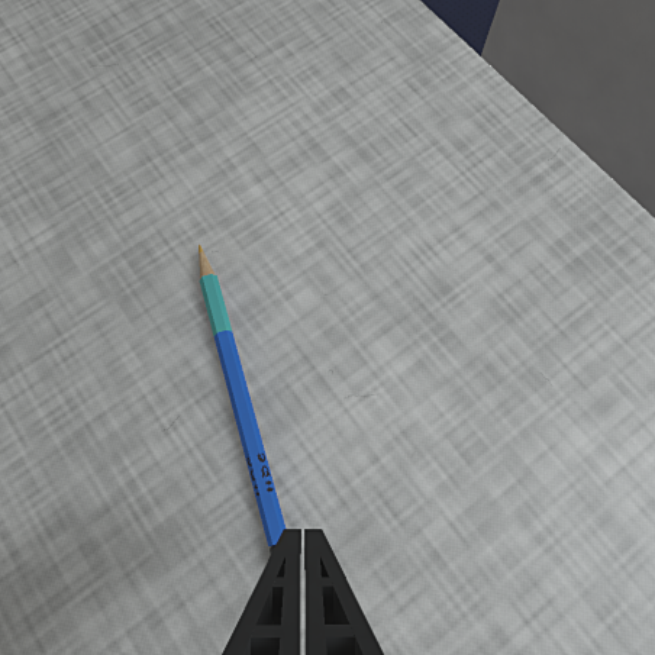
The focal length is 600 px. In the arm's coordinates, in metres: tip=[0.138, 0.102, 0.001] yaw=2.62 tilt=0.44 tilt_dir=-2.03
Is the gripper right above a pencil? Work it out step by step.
Pencil: pixel (241, 405)
Where the gripper would land: (307, 535)
Gap right in the image ~ -0.023 m
Gap up in the image ~ 0.044 m
Image right, in the arm's axes = (cos(yaw), sin(yaw)) = (cos(2.62), sin(2.62)) = (-0.867, 0.498)
Image up, in the arm's axes = (-sin(yaw), cos(yaw)) = (-0.498, -0.867)
Move = gap right * image right + gap up * image up = -0.023 * (-0.867, 0.498) + 0.044 * (-0.498, -0.867) = (-0.002, -0.050) m
Goal = tip + move = (0.138, 0.102) + (-0.002, -0.050) = (0.136, 0.052) m
Length of the move = sqrt((-0.002)**2 + (-0.050)**2) = 0.050 m
Lined up (within 0.02 m)? 0.050 >= 0.02, so no
